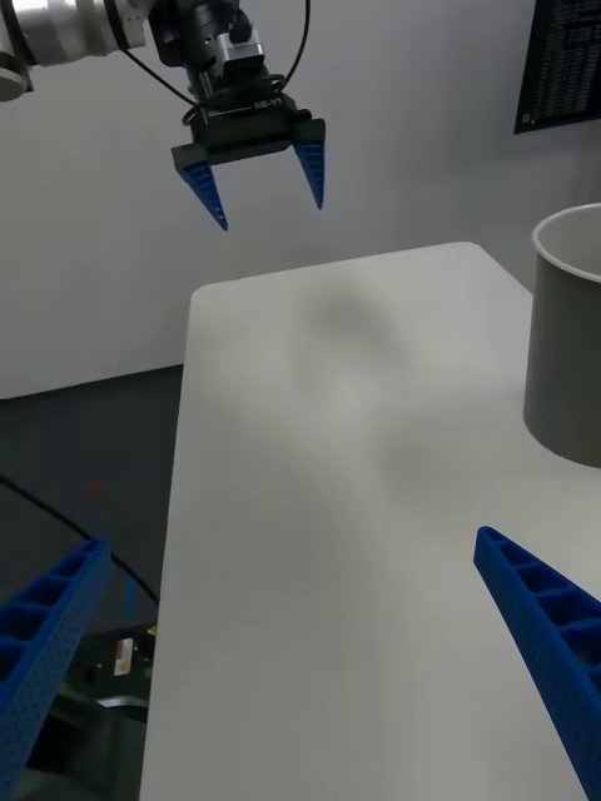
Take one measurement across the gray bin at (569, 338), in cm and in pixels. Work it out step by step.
Actual size: about 26.6 cm
Opposite edges: (562, 212), (562, 456)
Size in the image = 456 - 212 = 244 px
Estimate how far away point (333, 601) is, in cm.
46.1
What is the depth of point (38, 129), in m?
1.542
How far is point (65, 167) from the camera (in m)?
1.617
